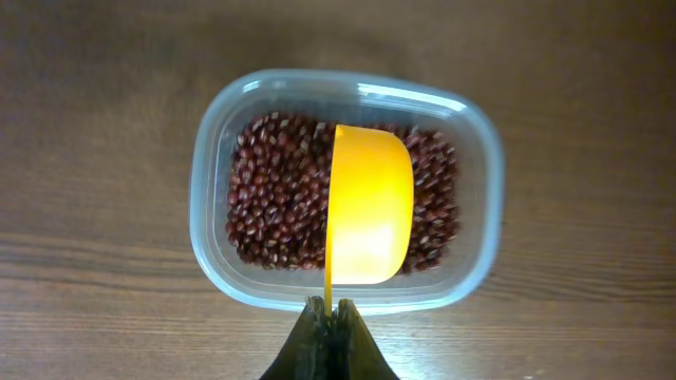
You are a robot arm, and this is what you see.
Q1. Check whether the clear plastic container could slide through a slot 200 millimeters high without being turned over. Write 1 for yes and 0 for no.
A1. 1

